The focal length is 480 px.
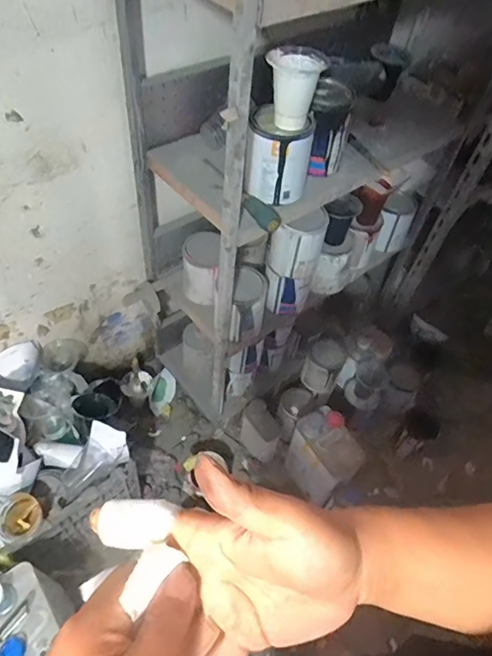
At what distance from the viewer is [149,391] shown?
1.48 meters

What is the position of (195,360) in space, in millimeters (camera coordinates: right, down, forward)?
(-149, 96, 1411)

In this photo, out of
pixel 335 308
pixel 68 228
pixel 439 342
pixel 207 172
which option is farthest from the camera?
pixel 439 342

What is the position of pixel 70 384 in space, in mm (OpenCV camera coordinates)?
(-438, 140, 1206)

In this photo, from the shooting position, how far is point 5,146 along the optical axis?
2.618 ft

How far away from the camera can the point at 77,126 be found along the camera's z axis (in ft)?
2.80

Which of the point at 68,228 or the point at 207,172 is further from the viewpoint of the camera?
the point at 68,228

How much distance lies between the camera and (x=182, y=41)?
847 mm

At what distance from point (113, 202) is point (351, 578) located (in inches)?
36.72

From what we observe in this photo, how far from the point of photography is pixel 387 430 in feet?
4.96

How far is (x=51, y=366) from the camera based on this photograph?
124.8 centimetres

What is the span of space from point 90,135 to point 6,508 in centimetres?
75.0

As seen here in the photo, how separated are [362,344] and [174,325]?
1.921ft

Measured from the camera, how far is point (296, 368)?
1449 mm

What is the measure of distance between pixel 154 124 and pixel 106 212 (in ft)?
0.79

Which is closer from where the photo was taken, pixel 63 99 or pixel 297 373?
pixel 63 99

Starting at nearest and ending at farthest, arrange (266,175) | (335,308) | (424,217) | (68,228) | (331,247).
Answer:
(266,175) → (68,228) → (331,247) → (424,217) → (335,308)

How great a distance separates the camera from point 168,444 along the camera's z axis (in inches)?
56.52

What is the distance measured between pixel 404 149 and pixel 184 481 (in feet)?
3.45

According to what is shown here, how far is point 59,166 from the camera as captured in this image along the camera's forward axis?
88.7cm

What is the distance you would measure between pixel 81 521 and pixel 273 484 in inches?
21.10

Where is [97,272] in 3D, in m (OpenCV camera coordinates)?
(-0.363, -0.135, 1.177)

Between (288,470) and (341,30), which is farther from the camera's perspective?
(288,470)
